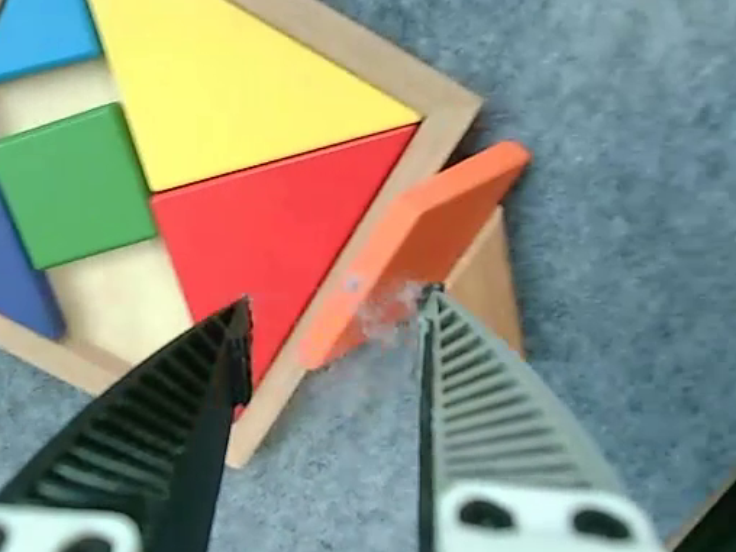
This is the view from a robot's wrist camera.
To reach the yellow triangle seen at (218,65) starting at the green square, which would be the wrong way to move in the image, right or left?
Left

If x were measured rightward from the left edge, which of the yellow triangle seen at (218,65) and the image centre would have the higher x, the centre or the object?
The centre

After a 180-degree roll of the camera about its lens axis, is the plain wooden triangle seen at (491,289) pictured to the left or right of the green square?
Left

